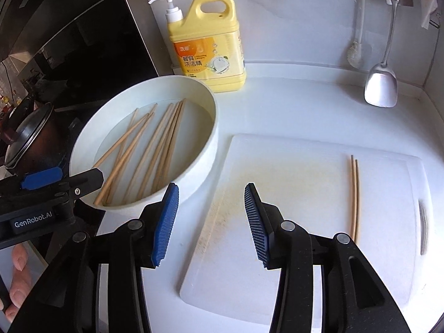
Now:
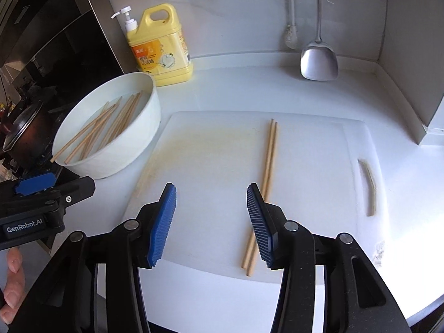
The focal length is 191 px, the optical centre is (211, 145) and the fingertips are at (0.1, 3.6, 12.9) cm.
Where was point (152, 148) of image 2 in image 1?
[213, 183]
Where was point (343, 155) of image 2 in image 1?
[408, 195]
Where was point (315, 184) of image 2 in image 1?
[390, 228]
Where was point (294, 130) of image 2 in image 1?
[369, 167]
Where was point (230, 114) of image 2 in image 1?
[306, 145]
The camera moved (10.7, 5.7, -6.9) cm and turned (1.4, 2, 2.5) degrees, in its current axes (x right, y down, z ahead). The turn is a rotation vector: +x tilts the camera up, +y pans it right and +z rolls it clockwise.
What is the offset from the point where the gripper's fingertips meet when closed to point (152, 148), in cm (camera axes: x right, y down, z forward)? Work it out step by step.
Match in image 1: (213, 183)
Lens distortion: small
With the camera's turn undone = (213, 183) rotated by (-1.4, -2, -2.5) degrees = (208, 188)
Parallax in x = 208 − 152 = 56 px
Pixels from centre = 208 − 211 = -3 px
Depth = (focal length × move right − pixels from centre × move ahead) ÷ parallax = (191 × 10.7 − (-3) × (-6.9)) ÷ 56 = (2043.7 − 20.7) ÷ 56 = 2023 ÷ 56 = 36.1 cm
Right of the camera ≈ -11.6 cm
Down from the camera ≈ 0.6 cm
From the fingertips = (right, down, depth) − fingertips = (-11.6, 0.6, 36.1) − (0.1, 3.6, 12.9) = (-11.7, -3.0, 23.2) cm
Would the fingertips close on that exact spot? no
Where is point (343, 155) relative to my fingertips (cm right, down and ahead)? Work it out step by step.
Match in image 1: (408, 195)
Lens distortion: too large to triangulate
Estimated depth ≈ 24.7 cm
Right of the camera ≈ 20.8 cm
Down from the camera ≈ 1.5 cm
From the fingertips = (right, down, depth) − fingertips = (20.8, 1.5, 24.7) − (0.1, 3.6, 12.9) = (20.7, -2.1, 11.8) cm
Would the fingertips close on that exact spot? no
